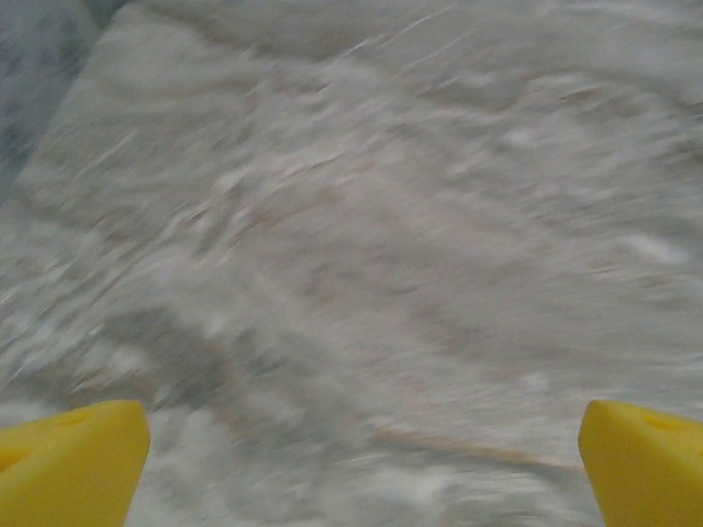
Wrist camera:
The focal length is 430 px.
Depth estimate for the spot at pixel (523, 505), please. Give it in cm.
Depth: 19.7 centimetres.
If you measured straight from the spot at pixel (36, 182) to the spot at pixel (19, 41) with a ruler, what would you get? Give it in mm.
Roughly 157 millimetres.
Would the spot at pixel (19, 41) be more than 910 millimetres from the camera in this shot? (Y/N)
N
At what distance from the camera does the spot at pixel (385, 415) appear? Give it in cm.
Roughly 22.0 centimetres from the viewpoint.
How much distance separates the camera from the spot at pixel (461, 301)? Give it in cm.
Looks like 24.7 centimetres.
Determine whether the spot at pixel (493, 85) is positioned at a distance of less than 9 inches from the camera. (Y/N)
N
